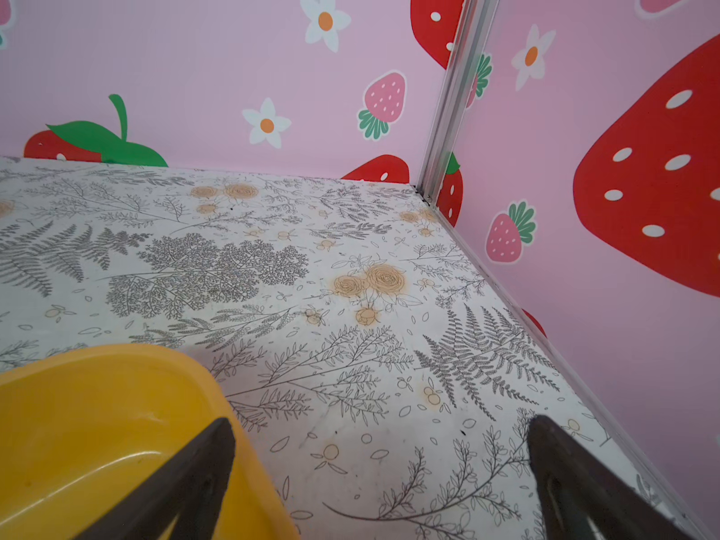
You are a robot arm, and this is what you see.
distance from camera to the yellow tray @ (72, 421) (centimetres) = 13.9
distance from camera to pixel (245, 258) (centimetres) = 29.7
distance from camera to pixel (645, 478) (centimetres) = 19.2
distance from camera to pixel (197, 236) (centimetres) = 31.1
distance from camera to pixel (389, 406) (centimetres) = 20.6
